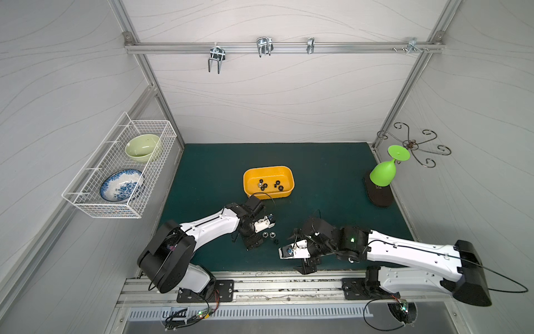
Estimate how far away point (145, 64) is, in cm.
86.3
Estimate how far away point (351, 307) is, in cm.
72.4
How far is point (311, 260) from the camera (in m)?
0.634
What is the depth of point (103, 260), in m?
0.673
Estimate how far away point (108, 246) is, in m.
0.694
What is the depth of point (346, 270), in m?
0.801
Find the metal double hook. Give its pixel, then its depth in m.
(218, 53), 0.799 m
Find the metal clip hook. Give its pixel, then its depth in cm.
(265, 48), 77.3 cm
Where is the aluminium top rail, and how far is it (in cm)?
(128, 47), 77.8 cm
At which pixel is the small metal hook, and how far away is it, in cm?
(310, 45), 80.2 cm
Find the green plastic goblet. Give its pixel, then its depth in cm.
(383, 174), 80.1 cm
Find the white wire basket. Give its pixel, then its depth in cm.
(118, 179), 64.8 cm
